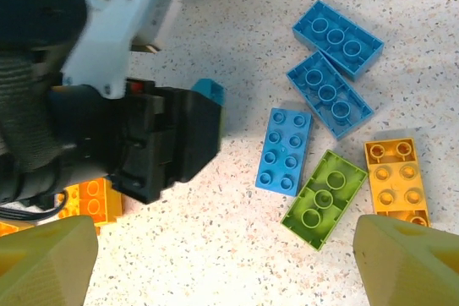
[request] Longest side of the small green square located at 324,199 — how long? I need it in centimetres. Format: JSON
[reply] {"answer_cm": 6.2}
[request] If I'm looking through this camera, how far away is the small green square located at 324,199? I need it in centimetres. Format: JSON
[reply] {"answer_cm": 23.3}
